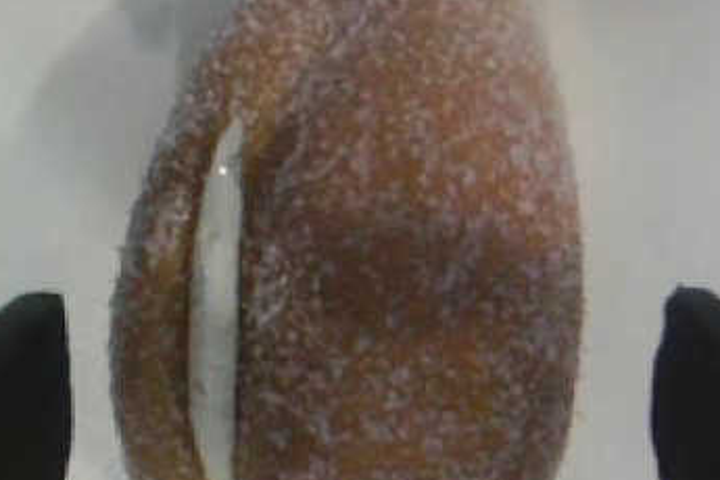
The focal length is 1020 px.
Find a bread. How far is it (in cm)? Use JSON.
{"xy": [372, 105], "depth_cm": 12.3}
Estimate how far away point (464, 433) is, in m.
0.119
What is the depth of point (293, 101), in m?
0.127
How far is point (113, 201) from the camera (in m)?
0.180
